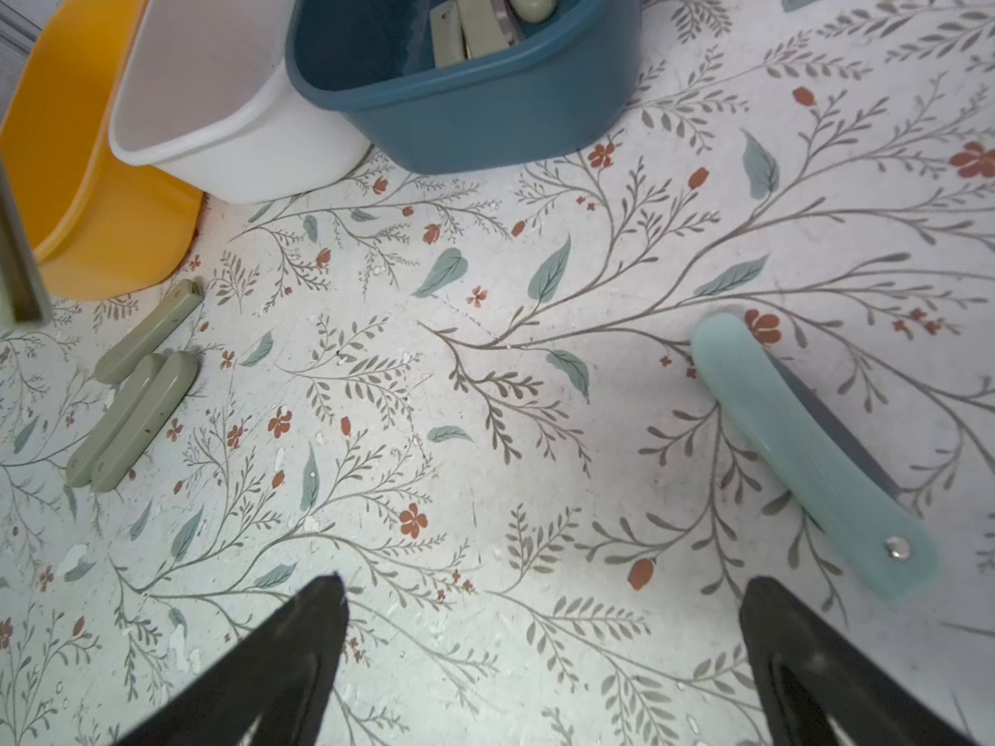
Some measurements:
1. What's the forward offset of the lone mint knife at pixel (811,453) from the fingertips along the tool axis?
4.9 cm ahead.
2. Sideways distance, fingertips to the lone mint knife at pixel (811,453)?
Roughly 8.7 cm right.
